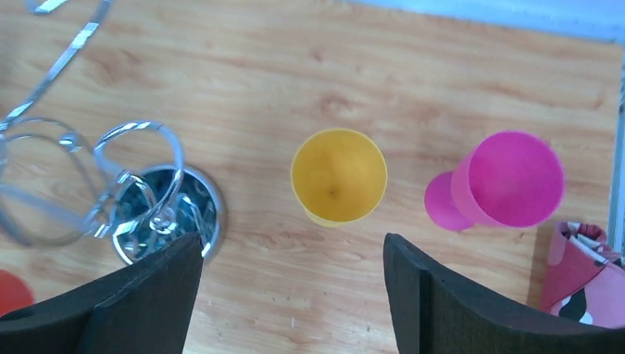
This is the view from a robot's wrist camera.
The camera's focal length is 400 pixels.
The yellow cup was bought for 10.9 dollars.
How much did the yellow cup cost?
The yellow cup cost 10.9 dollars.
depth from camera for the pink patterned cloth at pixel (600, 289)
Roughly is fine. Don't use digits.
forty centimetres
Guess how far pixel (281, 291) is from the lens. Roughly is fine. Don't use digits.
forty-eight centimetres
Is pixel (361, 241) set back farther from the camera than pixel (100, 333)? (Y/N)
Y
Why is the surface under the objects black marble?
It isn't; it looks like light wood.
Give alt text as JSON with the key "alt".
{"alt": "Colorful cups and a curled metal rack on a wooden surface, seen between two dark gripper fingers"}
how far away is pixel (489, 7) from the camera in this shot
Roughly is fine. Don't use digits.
fifty-five centimetres
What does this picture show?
A gripper's two dark fingers reach over a wooden surface holding a yellow cup, a pink goblet-like cup, a curly metal rack and a folded pink patterned item.
